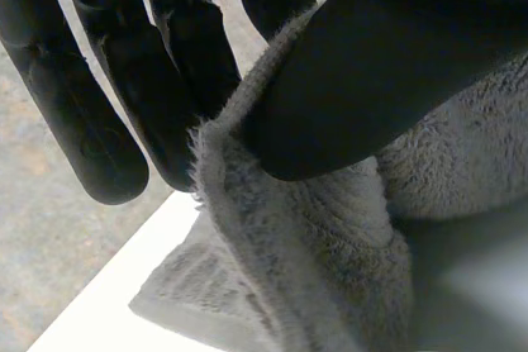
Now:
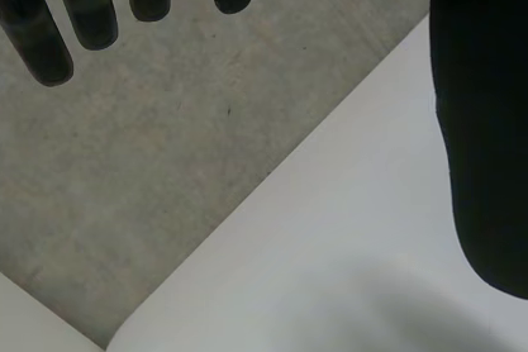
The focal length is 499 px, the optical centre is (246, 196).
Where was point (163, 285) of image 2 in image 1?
[58, 320]
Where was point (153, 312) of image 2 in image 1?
[43, 351]
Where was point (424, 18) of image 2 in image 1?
hidden
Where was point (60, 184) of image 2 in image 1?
out of view
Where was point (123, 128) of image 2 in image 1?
[5, 146]
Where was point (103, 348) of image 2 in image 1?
out of view
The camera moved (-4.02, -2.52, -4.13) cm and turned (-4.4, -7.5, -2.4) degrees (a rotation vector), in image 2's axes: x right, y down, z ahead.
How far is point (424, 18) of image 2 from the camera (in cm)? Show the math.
In image 1: hidden, so can't triangulate
Depth by eye ≈ 67.3 cm
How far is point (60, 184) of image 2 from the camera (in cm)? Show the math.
In image 1: out of view, so can't triangulate
Depth by eye ≈ 63.8 cm
